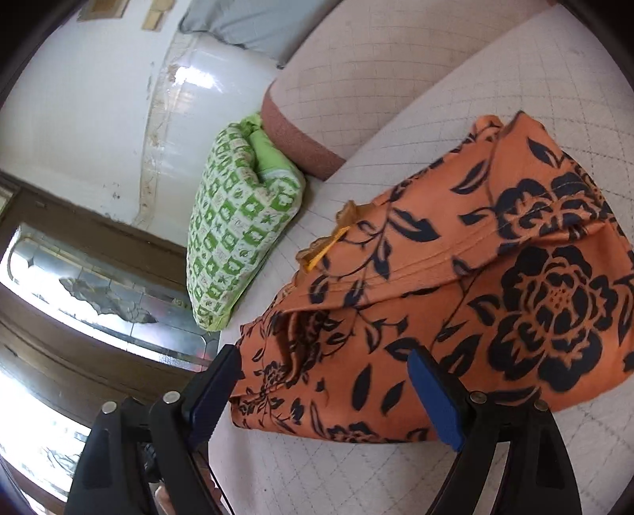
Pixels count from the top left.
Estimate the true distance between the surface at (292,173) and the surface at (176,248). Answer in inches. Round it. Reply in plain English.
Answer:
Straight-line distance, the surface at (292,173) to the surface at (176,248): 38 inches.
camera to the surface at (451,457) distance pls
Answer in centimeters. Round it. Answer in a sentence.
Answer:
The distance from the camera to the surface at (451,457) is 11 centimeters.
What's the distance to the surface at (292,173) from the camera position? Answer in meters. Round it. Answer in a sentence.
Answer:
In camera coordinates, the surface at (292,173) has a depth of 0.43 meters.
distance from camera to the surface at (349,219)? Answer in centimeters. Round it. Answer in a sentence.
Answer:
The camera sees the surface at (349,219) at a depth of 28 centimeters.
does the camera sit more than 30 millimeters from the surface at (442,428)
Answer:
Yes.
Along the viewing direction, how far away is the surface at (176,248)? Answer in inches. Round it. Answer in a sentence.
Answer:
In this image, the depth of the surface at (176,248) is roughly 43 inches.
